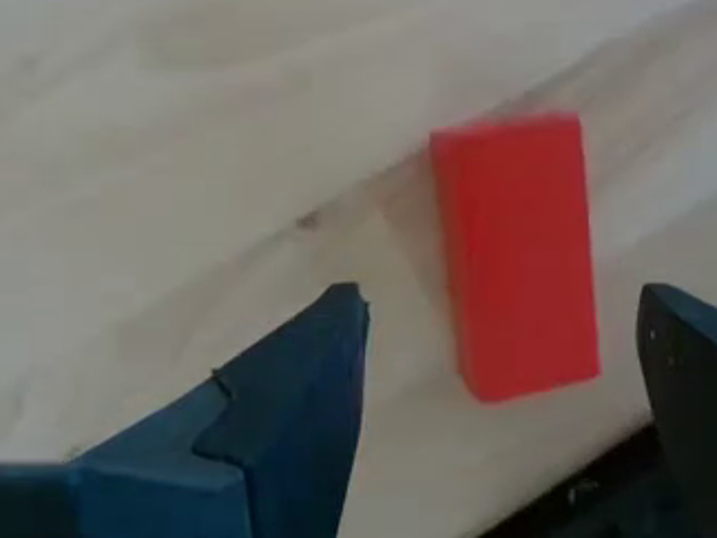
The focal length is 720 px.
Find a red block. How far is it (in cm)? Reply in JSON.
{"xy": [516, 253], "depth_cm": 15.7}
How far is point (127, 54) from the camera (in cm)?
14.2
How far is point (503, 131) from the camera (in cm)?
15.5
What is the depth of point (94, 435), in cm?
15.2
